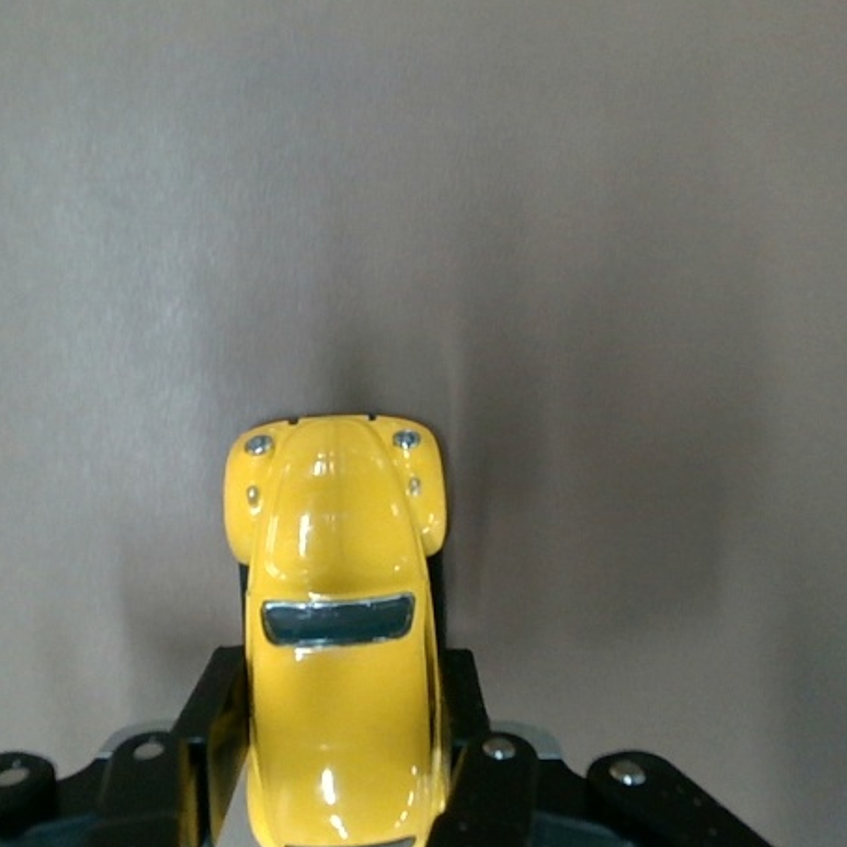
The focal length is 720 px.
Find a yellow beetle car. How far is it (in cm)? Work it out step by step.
Position in the image: (334, 497)
Edges: (245, 634), (433, 633)
Size in pixels = √((433 − 245)² + (634 − 633)²) = 188 px
True size ≈ 3.7 cm
Distance from the camera = focal length × true size ÷ size in pixels = 720 × 3.7 ÷ 188 = 14.2 cm
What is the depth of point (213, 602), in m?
0.169
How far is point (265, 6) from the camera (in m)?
0.160
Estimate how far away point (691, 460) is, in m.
0.175
